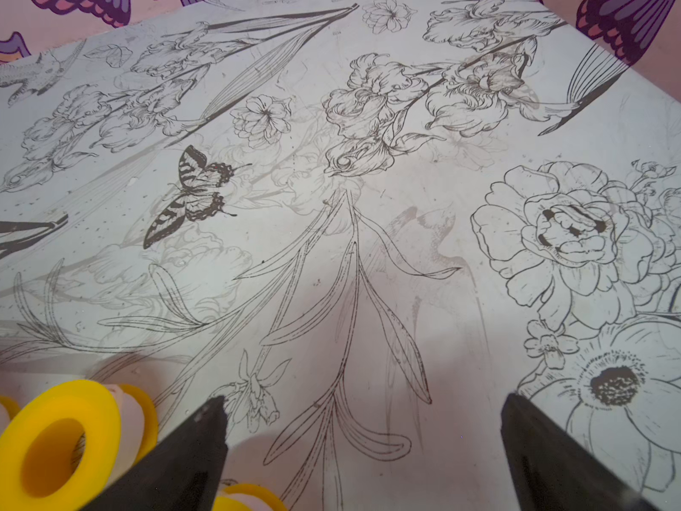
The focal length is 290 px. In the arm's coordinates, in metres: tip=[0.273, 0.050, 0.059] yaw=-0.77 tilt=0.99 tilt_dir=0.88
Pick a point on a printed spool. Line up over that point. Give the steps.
Printed spool: pixel (32, 480)
Going straight down, the gripper lands at: (377, 419)
Error right in the picture ≈ -0.151 m
Error up in the picture ≈ -0.024 m
Picture right, in the arm's axes = (cos(yaw), sin(yaw)) = (cos(-0.77), sin(-0.77)) = (0.718, -0.696)
Picture up, in the arm's axes = (-sin(yaw), cos(yaw)) = (0.696, 0.718)
Move = error right × picture right + error up × picture up = -0.151 × (0.718, -0.696) + (-0.024) × (0.696, 0.718) = (-0.125, 0.088) m
New position = tip + move = (0.273, 0.050) + (-0.125, 0.088) = (0.148, 0.138) m
Distance to move = √((-0.125)² + 0.088²) = 0.153 m
Lined up already (within 0.02 m)? 0.153 ≥ 0.02, so no
